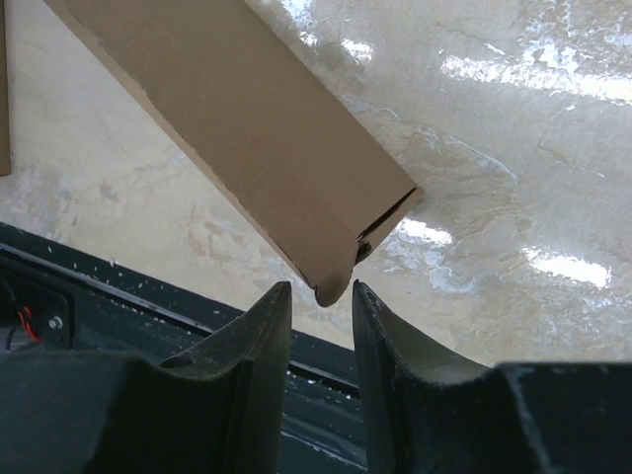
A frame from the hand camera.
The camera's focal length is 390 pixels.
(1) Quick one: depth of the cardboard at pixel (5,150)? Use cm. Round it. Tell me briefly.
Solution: Maybe 39 cm.
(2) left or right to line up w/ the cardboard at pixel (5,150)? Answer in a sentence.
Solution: Pretty sure it's left.
